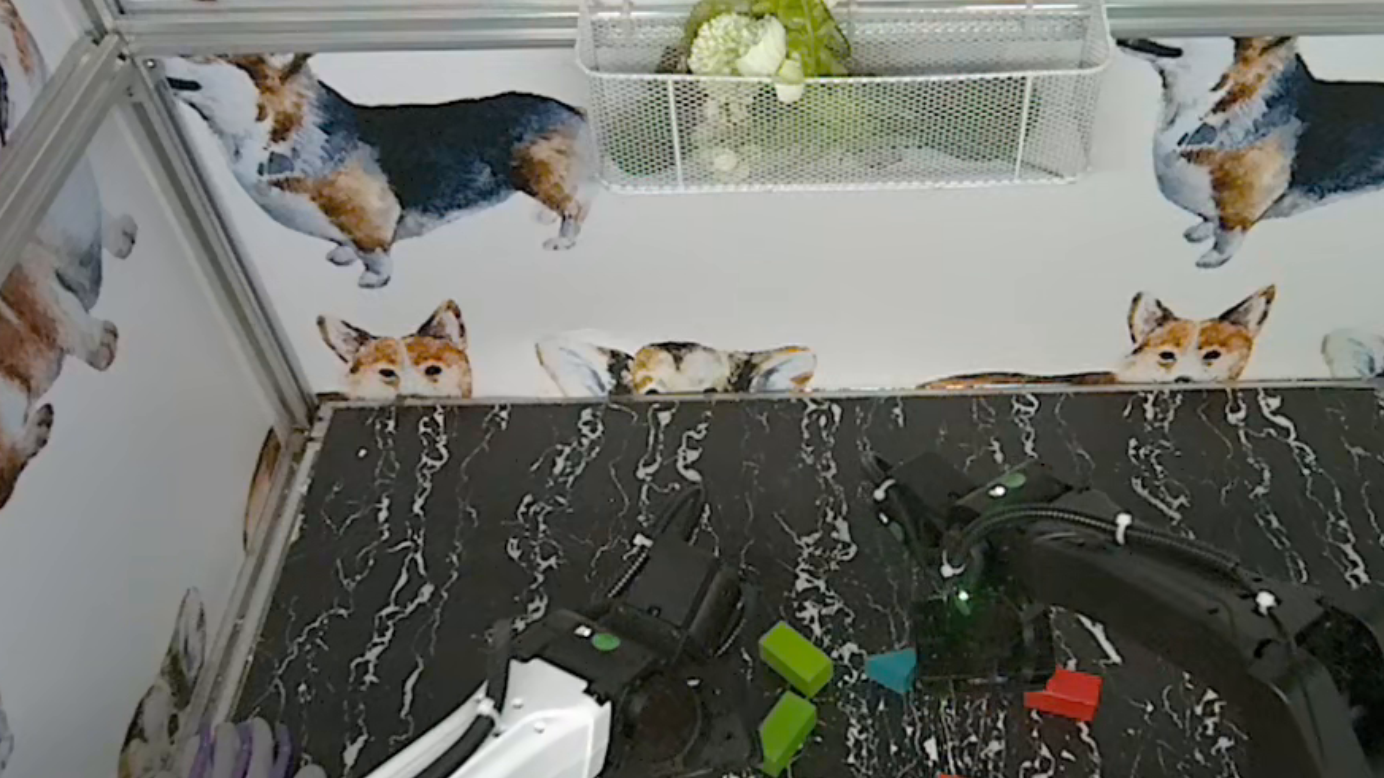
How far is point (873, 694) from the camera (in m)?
1.017
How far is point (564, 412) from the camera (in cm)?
124.8
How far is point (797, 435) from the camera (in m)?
1.217
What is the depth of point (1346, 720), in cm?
60.4
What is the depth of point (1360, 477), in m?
1.174
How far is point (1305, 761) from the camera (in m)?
0.541
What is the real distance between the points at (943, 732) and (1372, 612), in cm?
47.3
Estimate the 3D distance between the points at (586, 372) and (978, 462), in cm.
42.5
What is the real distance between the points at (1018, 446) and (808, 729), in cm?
39.1
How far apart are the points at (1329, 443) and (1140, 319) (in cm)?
22.9
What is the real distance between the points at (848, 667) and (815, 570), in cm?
10.9
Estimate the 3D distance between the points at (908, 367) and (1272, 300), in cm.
37.7
